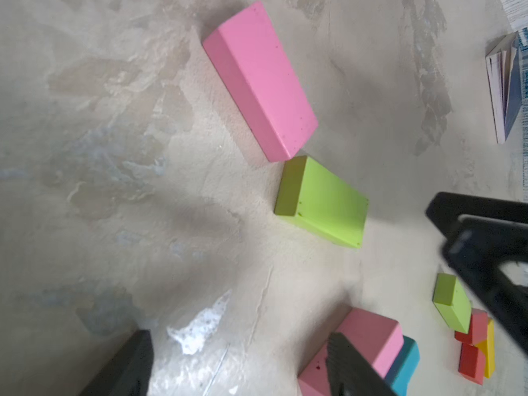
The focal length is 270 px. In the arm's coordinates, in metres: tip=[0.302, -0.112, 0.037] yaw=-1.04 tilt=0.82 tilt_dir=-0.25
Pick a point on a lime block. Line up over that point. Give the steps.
Lime block: pixel (321, 205)
Spot straight below the gripper: (218, 329)
Offset right in the picture: about 0.048 m
Offset up in the picture: about 0.047 m
Picture right, in the arm's axes = (cos(yaw), sin(yaw)) = (cos(-1.04), sin(-1.04)) = (0.506, -0.862)
Picture up, in the arm's axes = (-sin(yaw), cos(yaw)) = (0.862, 0.506)
Move = offset right * picture right + offset up * picture up = 0.048 * (0.506, -0.862) + 0.047 * (0.862, 0.506) = (0.065, -0.018) m
Target = tip + move = (0.302, -0.112) + (0.065, -0.018) = (0.367, -0.130) m
Length of the move = sqrt(0.065^2 + (-0.018)^2) = 0.067 m
Lined up before moving (within 0.02 m)? 0.067 >= 0.02, so no
